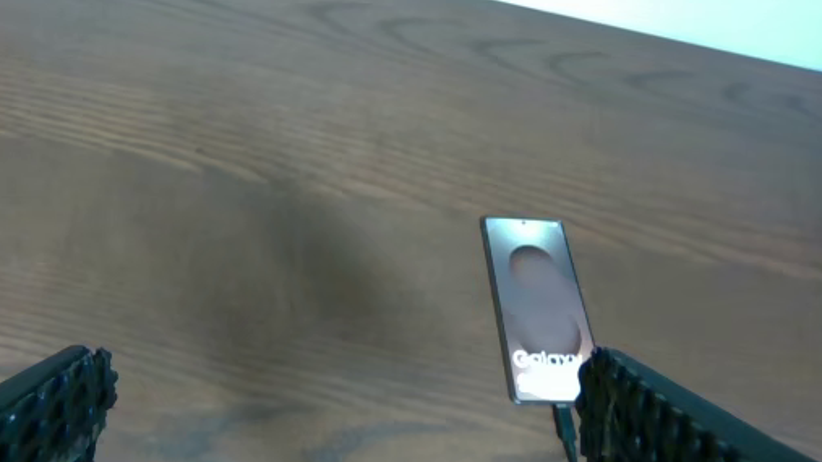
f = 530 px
how long is the phone at 539,299 actually, not in the image
Roughly is fine. Around 16 cm, longest side.
